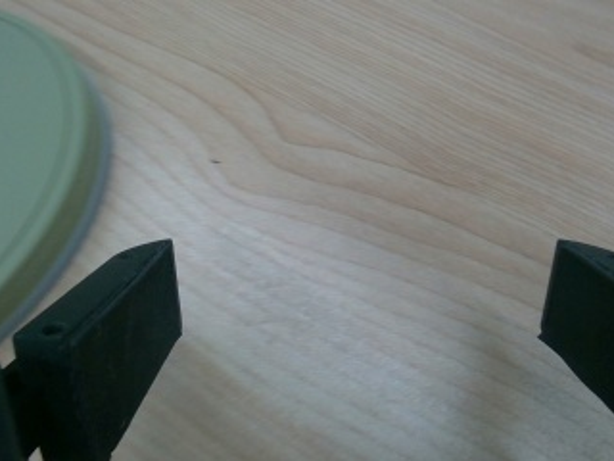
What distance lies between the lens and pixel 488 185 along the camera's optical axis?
5.31 inches

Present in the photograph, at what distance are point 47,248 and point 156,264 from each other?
61 millimetres

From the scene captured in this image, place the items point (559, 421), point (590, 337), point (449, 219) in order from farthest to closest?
1. point (449, 219)
2. point (559, 421)
3. point (590, 337)

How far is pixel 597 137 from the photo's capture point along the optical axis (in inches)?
5.63

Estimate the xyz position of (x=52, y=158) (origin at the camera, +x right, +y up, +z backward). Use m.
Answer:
(-0.080, 0.023, -0.134)

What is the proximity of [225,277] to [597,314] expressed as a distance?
3.59 inches

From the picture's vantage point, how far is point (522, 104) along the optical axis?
0.497 feet

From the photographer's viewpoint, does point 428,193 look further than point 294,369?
Yes

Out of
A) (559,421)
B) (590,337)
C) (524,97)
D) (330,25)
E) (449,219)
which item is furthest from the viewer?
(330,25)

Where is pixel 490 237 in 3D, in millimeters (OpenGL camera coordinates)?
(57, -2, -126)

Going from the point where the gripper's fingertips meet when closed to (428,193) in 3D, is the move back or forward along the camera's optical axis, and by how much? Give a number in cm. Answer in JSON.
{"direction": "forward", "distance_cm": 2.2}

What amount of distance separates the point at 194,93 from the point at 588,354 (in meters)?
0.147

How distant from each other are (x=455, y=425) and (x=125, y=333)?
0.265 ft

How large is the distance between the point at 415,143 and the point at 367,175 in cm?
2.2

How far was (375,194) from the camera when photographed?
13.4cm

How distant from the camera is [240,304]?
0.119 metres

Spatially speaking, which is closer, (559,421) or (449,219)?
(559,421)

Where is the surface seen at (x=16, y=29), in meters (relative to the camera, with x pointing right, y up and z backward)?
(-0.110, 0.076, -0.162)

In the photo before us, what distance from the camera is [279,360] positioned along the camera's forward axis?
0.111 meters

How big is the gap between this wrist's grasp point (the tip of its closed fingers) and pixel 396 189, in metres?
0.034

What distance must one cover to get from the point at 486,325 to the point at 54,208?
0.129m

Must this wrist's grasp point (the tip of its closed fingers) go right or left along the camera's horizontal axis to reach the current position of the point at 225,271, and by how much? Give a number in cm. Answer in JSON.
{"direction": "left", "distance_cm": 3.8}

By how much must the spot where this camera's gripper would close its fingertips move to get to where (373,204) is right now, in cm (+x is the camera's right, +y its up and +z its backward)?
(0.7, 1.5, -2.1)

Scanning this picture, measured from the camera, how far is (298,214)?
132 millimetres

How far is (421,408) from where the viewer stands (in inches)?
4.11

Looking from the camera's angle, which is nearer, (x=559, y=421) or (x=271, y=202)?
(x=559, y=421)

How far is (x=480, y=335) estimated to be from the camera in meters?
0.112
